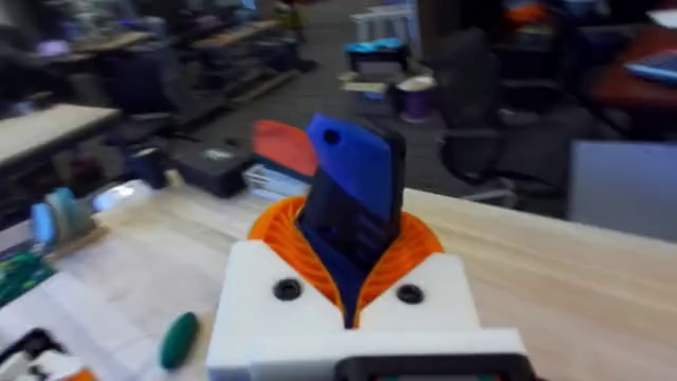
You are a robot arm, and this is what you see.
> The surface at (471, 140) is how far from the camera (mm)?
It's 1641 mm away.
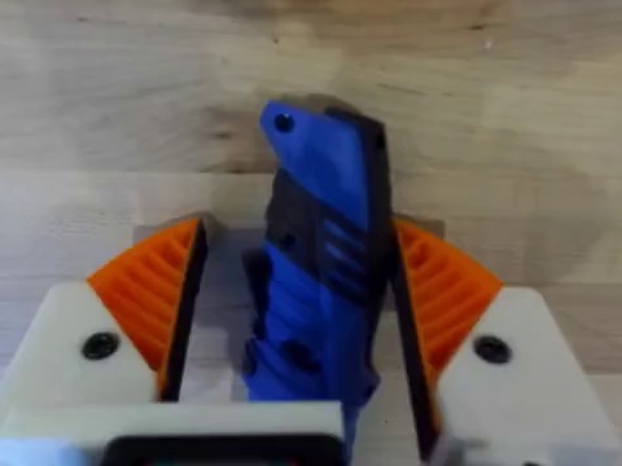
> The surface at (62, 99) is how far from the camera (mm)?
It's 182 mm away.
